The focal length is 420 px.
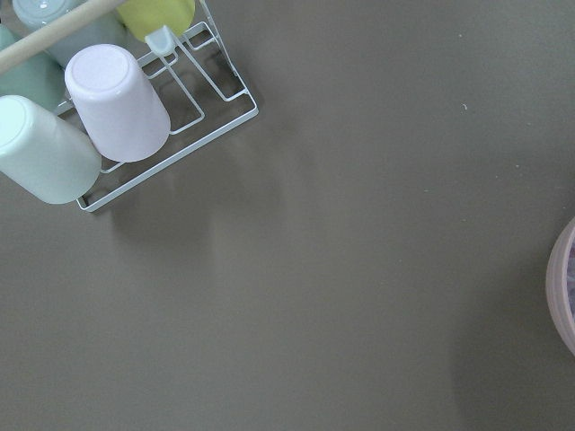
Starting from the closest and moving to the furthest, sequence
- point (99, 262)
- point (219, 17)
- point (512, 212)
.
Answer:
point (512, 212) → point (99, 262) → point (219, 17)

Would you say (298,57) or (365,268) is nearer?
(365,268)

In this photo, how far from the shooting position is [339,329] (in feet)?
1.398

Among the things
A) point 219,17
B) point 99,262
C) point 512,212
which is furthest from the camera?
point 219,17

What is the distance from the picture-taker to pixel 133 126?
35.2 cm

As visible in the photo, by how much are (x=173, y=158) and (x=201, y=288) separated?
14.8 cm

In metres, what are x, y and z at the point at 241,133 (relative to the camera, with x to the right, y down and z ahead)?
(-0.053, -0.096, 0.474)

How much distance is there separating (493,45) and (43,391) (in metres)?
0.618

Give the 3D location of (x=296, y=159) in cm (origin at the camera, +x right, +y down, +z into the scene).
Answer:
(0.9, -6.5, 46.2)

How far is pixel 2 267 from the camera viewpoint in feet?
1.537

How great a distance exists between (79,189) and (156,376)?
20.5cm

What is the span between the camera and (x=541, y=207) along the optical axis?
431mm

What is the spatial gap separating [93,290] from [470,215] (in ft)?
1.346

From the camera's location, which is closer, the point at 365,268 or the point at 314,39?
the point at 365,268

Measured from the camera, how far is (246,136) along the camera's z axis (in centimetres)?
47.2

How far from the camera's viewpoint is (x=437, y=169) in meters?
0.447

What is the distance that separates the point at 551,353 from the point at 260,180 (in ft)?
1.117

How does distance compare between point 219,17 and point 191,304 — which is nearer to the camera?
point 191,304

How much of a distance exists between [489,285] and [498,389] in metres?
0.100

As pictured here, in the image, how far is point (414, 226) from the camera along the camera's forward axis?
0.438 m

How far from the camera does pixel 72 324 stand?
450 mm

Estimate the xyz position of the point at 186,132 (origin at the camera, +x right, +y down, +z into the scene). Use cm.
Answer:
(-11.5, -9.7, 47.6)

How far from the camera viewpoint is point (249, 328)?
1.424 ft
